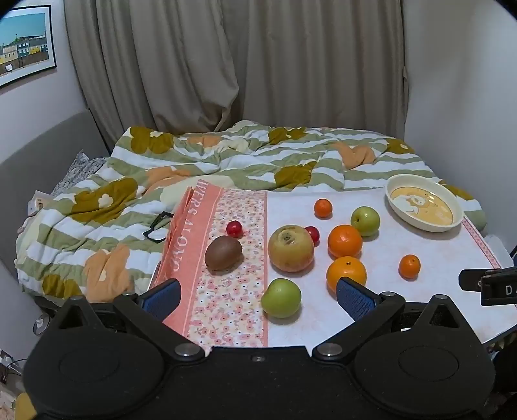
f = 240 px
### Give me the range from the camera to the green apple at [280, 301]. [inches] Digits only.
11.4

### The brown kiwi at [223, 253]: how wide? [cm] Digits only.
6.4

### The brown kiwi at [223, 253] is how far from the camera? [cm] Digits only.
37.3

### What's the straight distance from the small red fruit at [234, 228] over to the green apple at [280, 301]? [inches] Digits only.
7.3

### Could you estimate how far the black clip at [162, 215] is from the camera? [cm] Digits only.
83.4

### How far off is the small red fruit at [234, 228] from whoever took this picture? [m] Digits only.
0.435

